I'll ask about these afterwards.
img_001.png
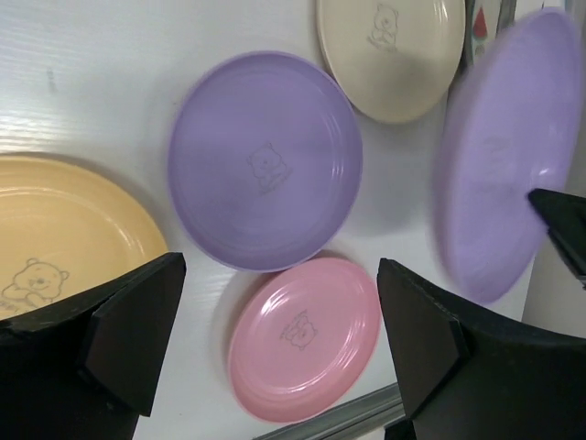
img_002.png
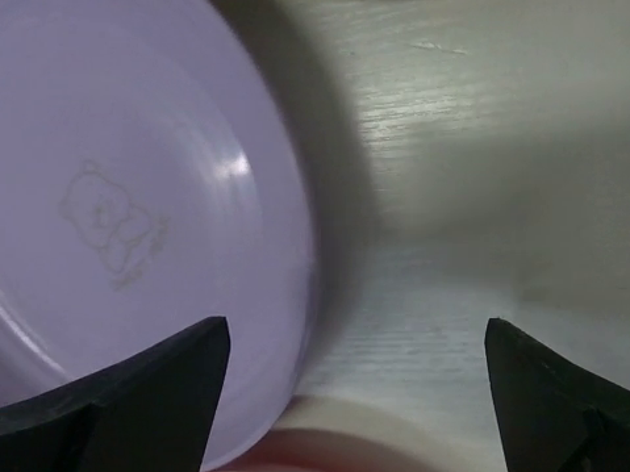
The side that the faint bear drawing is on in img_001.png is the left.
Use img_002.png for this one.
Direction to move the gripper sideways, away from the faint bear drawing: right.
